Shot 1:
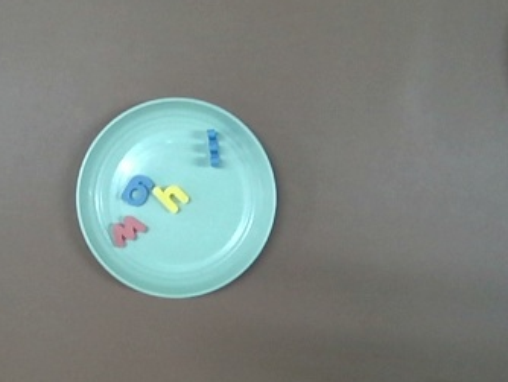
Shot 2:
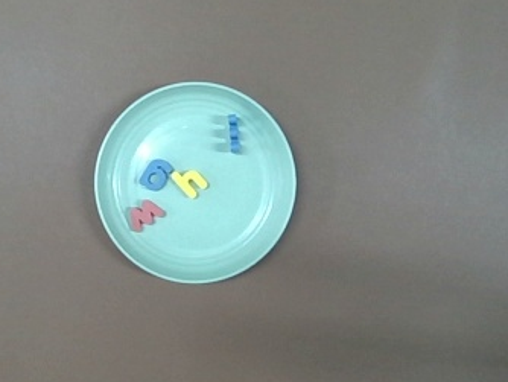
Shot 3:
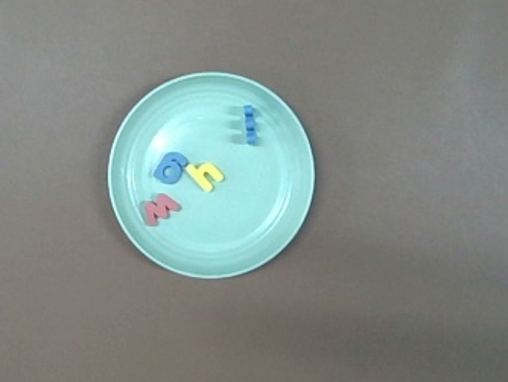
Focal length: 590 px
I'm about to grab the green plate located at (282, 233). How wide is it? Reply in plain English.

The width across the green plate located at (282, 233) works out to 20 centimeters.

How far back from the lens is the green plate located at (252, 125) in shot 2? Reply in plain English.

The camera is separated from the green plate located at (252, 125) in shot 2 by 60 centimeters.

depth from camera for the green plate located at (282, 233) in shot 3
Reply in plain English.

Along the camera's viewing axis, the green plate located at (282, 233) in shot 3 is 58 centimeters out.

